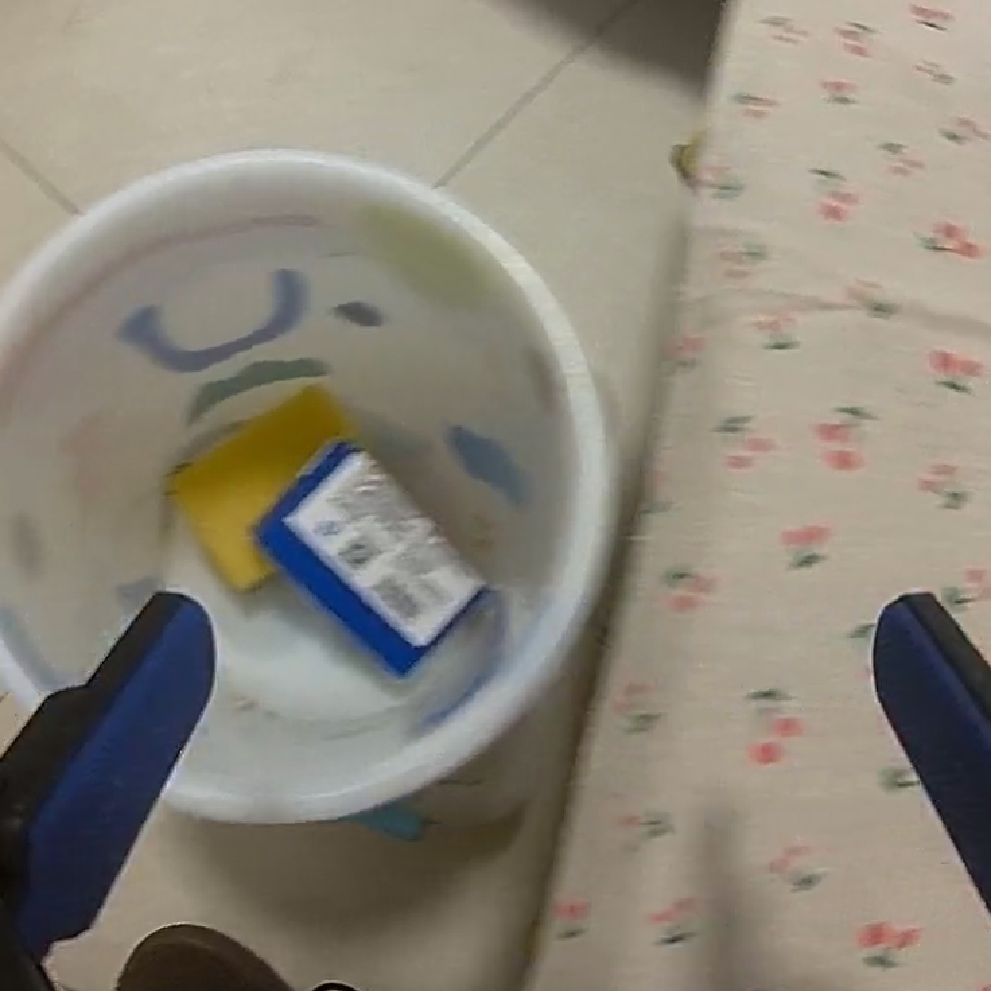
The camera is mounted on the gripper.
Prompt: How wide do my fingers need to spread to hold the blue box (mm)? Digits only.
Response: 58

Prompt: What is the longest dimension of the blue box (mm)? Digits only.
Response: 90

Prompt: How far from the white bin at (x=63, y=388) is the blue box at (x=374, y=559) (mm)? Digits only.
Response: 142

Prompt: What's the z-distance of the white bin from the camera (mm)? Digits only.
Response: 237

